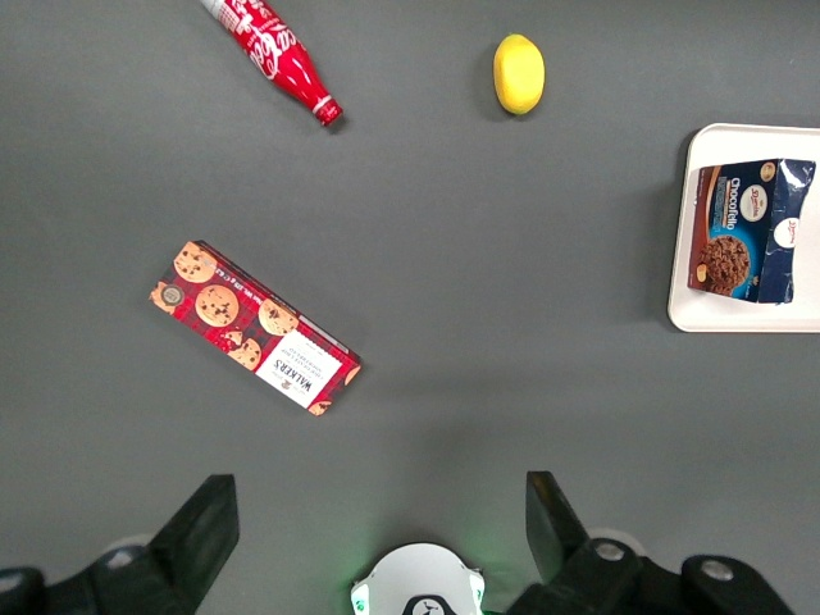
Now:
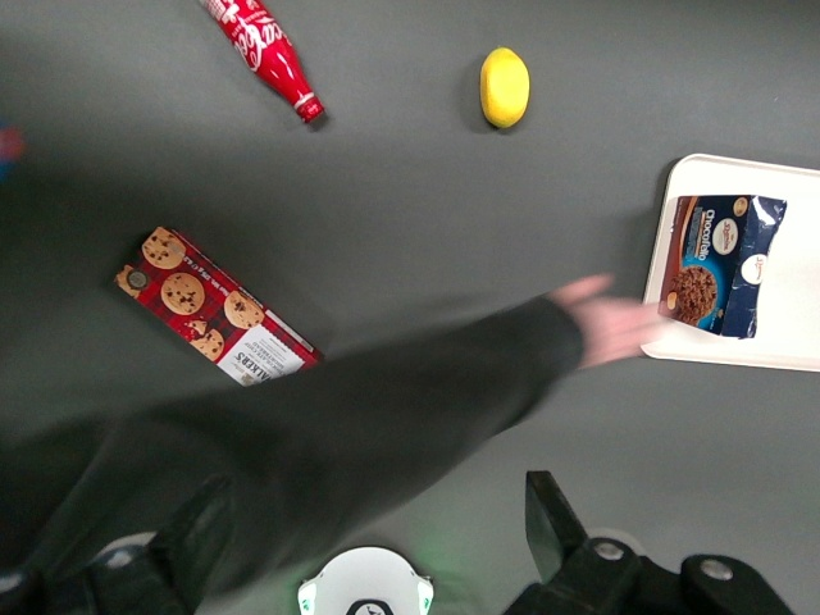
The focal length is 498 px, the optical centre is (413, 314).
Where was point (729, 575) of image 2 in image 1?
on the gripper
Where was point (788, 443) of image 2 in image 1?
out of view
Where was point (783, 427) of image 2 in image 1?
out of view
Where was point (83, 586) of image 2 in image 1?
on the gripper
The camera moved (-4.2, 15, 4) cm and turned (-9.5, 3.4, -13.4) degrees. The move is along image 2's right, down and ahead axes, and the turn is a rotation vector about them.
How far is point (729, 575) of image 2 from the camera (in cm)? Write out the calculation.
In image 1: it moves with the camera, so can't triangulate
Depth ≈ 9.2 cm
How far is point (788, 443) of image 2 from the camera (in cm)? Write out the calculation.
In image 1: out of view, so can't triangulate
Depth ≈ 67.7 cm
